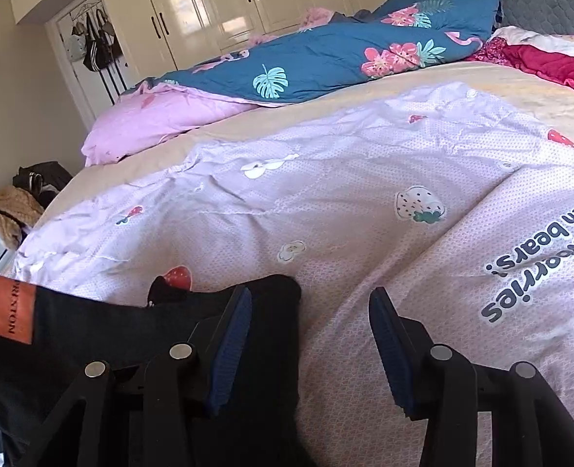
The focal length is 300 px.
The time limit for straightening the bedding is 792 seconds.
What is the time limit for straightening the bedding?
The time limit is 792 seconds.
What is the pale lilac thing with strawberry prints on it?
A sheet or thin blanket
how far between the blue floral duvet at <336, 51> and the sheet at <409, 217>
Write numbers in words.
sixty-nine centimetres
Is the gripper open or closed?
The gripper is open, with a wide gap between its fingers.
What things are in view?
Bed, strawberry-print sheet, blue floral bedding, pink fabric, black cloth, cabinet doors, hanging bags, gripper fingers
